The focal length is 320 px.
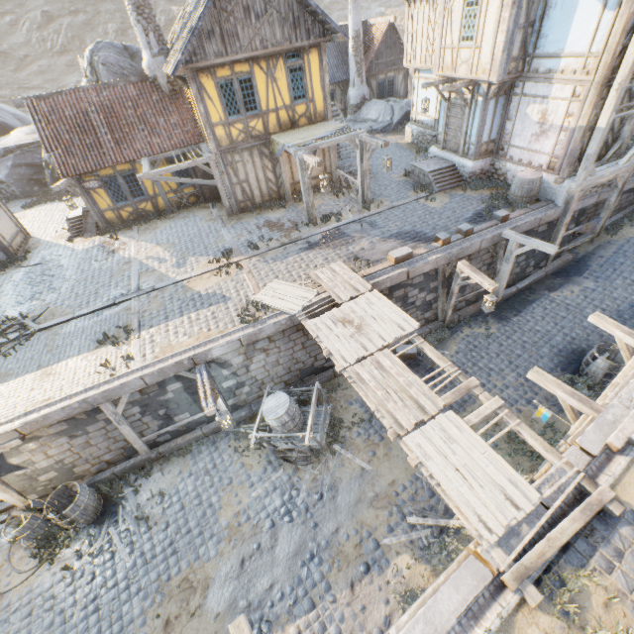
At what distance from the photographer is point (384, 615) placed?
23.3 feet

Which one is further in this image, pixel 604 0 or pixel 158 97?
pixel 158 97

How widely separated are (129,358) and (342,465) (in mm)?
7107

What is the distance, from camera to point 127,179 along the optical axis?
1587 cm

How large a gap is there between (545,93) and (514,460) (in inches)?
505

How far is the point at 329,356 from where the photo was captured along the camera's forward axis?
836 centimetres

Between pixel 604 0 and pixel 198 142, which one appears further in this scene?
pixel 198 142

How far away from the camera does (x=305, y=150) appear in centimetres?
1248

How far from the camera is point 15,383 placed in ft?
30.9

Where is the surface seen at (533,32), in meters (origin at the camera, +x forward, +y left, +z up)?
(11.24, -7.68, 10.10)

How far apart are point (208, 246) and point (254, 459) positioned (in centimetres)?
906

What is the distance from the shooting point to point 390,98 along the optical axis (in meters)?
24.1

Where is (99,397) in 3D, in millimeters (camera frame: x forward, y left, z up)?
(8680, 5954, -2211)

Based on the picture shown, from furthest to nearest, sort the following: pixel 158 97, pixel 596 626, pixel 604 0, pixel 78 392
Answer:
1. pixel 158 97
2. pixel 604 0
3. pixel 78 392
4. pixel 596 626

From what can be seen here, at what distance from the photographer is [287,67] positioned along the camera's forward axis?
523 inches

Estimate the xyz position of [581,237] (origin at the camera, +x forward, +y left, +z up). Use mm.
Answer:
(14445, -12030, 3634)

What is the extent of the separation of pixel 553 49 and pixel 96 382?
1817cm

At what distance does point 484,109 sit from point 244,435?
624 inches

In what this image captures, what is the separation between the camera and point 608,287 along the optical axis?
12789mm

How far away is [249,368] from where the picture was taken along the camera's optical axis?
10.4 metres

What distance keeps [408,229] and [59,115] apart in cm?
1660

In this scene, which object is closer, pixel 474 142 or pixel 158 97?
pixel 474 142

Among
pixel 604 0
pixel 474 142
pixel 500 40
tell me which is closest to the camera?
pixel 604 0
